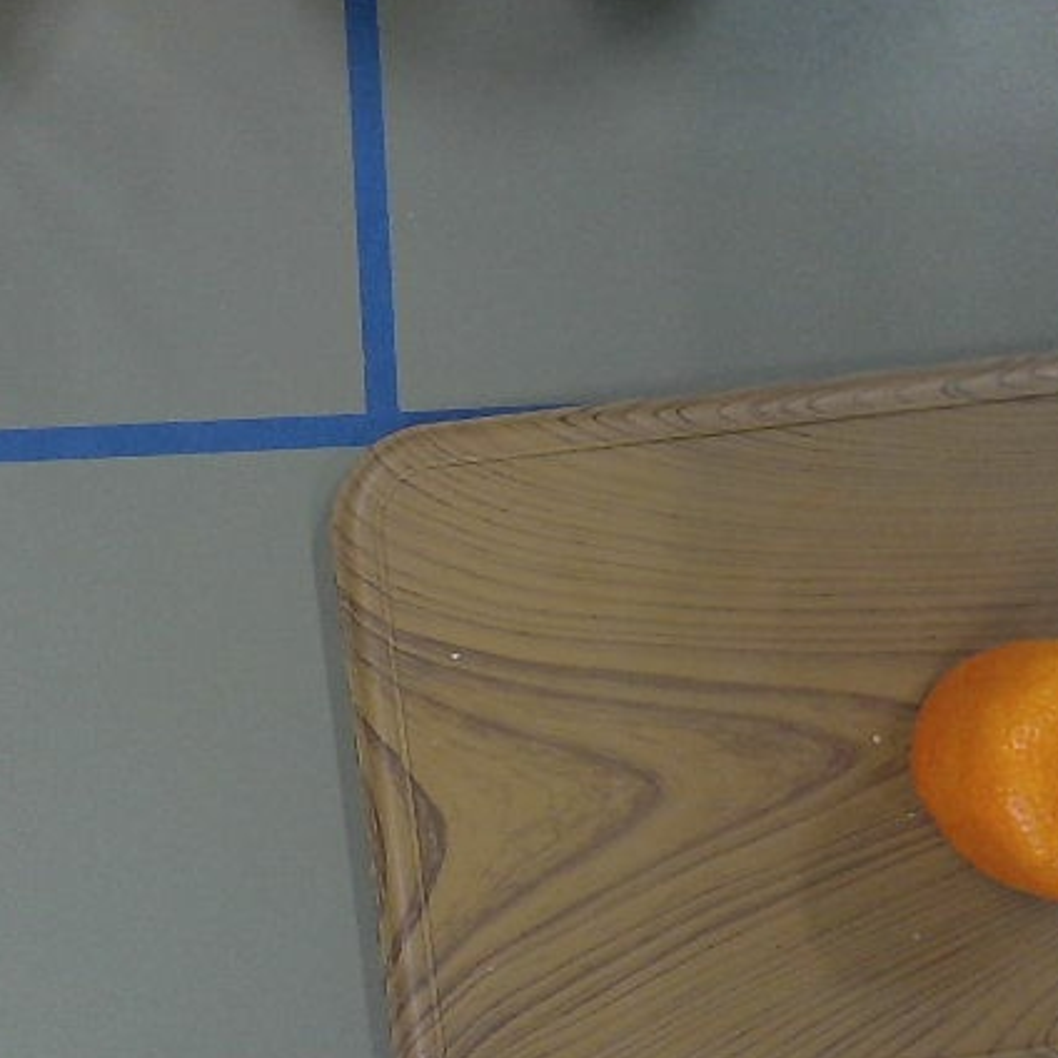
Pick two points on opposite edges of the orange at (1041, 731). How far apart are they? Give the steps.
True size ≈ 6.9 cm
Edges: (1041, 640), (1041, 899)
Size in pixels = 899 − 640 = 259 px
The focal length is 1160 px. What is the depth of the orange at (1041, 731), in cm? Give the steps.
Distance from the camera = focal length × true size / size in pixels = 1160 × 6.9 / 259 = 30.9 cm
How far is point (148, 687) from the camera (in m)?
0.351
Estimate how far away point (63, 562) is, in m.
0.352
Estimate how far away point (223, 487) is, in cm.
35.4
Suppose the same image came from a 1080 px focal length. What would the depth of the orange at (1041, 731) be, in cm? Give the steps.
Distance from the camera = focal length × true size / size in pixels = 1080 × 6.9 / 259 = 28.8 cm
